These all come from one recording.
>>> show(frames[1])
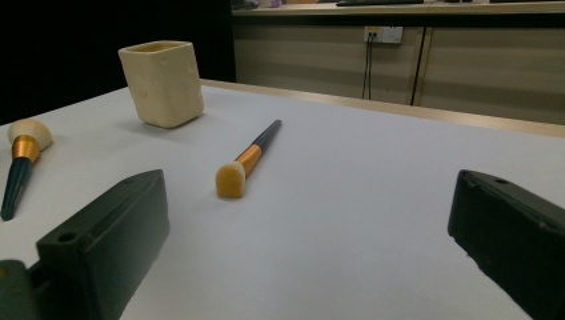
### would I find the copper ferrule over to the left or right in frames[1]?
left

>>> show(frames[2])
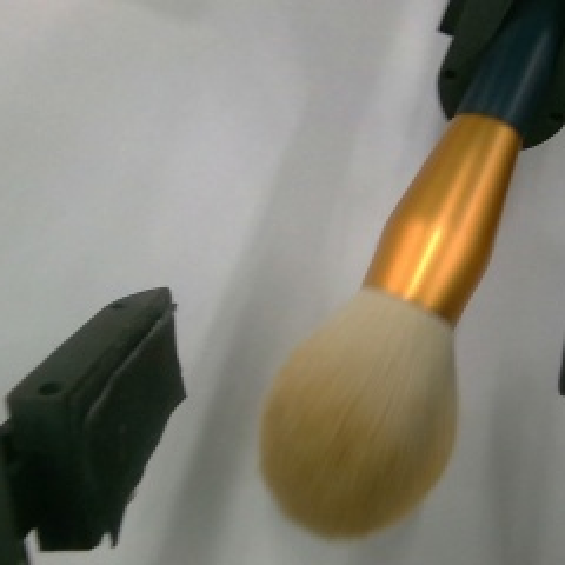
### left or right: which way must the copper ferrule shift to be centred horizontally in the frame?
left

